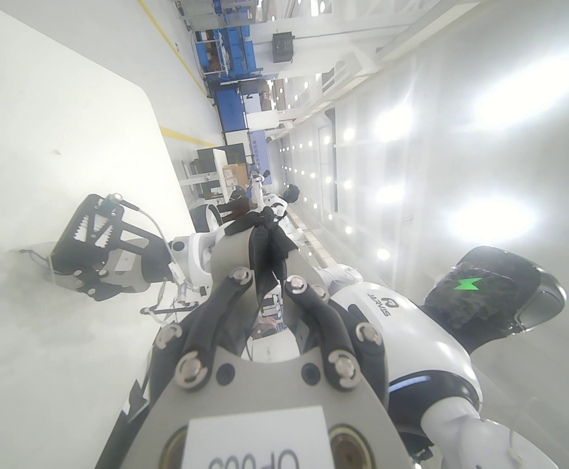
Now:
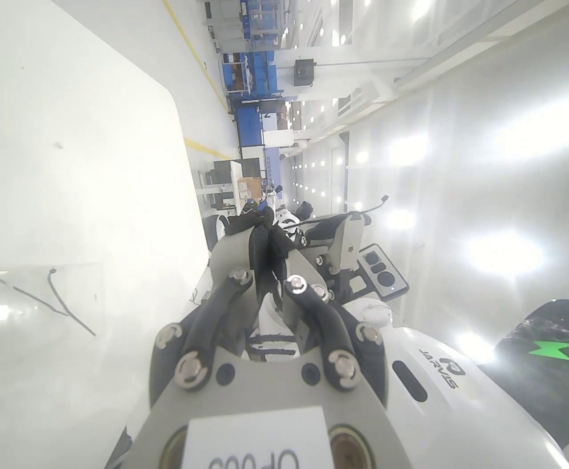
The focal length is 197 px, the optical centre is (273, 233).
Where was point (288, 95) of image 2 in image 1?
[269, 73]
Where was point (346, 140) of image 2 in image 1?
[332, 117]
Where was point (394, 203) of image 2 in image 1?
[383, 179]
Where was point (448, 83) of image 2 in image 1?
[430, 50]
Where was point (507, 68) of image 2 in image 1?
[487, 30]
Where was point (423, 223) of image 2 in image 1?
[410, 196]
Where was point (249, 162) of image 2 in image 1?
[233, 148]
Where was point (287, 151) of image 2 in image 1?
[273, 133]
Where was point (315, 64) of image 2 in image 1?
[294, 37]
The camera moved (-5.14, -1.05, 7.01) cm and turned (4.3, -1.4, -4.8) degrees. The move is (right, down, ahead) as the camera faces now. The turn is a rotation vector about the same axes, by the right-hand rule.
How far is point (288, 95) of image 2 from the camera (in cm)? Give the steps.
In image 1: (269, 73)
Lens distortion: small
Corrected for the turn = (269, 73) rotated by (-4.3, 1.4, 4.8) degrees = (286, 96)
Disparity in x = 286 - 288 = -2 px, too small to triangulate
Depth ~ 535.1 cm
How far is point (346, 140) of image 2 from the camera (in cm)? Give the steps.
In image 1: (332, 117)
Lens distortion: small
Corrected for the turn = (332, 117) rotated by (-4.3, 1.4, 4.8) degrees = (343, 141)
Disparity in x = 343 - 346 = -3 px, too small to triangulate
Depth ~ 639.3 cm
